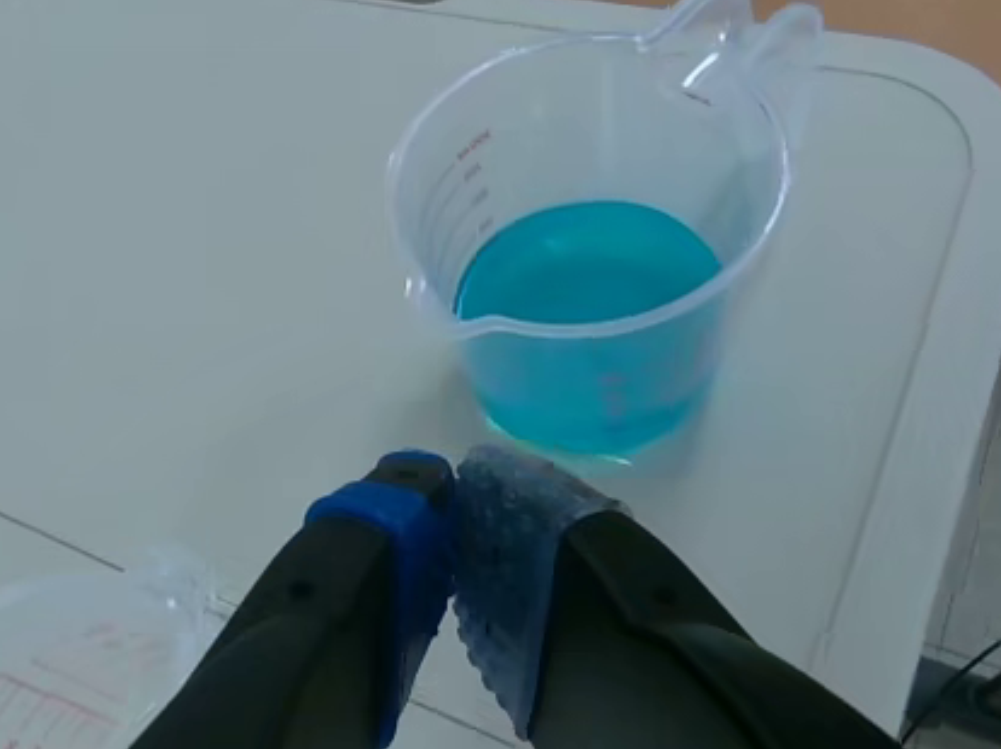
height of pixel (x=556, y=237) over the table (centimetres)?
approx. 2.0 cm
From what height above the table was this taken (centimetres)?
approx. 26.5 cm
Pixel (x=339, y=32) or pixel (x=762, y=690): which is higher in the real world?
pixel (x=762, y=690)
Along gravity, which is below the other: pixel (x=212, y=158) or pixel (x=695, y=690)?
pixel (x=212, y=158)
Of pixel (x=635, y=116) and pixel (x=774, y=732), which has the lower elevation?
pixel (x=635, y=116)
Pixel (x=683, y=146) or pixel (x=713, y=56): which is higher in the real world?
pixel (x=713, y=56)
